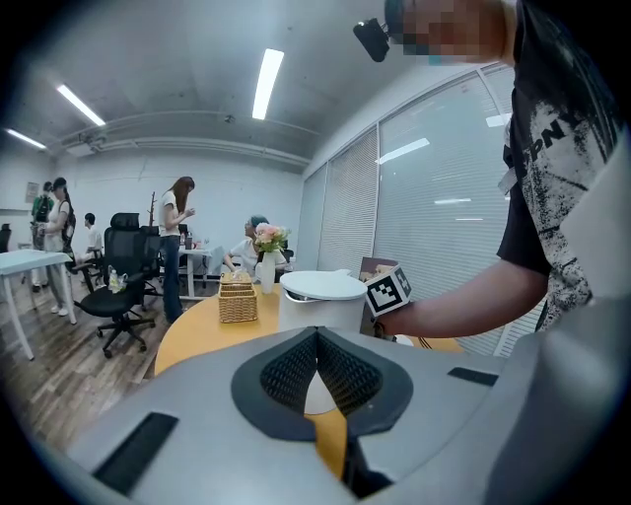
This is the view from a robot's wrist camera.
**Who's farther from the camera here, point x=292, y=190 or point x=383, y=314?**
point x=292, y=190

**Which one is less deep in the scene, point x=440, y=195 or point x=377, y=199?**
point x=440, y=195

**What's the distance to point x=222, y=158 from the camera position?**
~2.66 meters

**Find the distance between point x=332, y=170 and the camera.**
~2.11 meters

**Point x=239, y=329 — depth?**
~0.41 meters

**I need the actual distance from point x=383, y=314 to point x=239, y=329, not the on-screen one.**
~0.42 meters

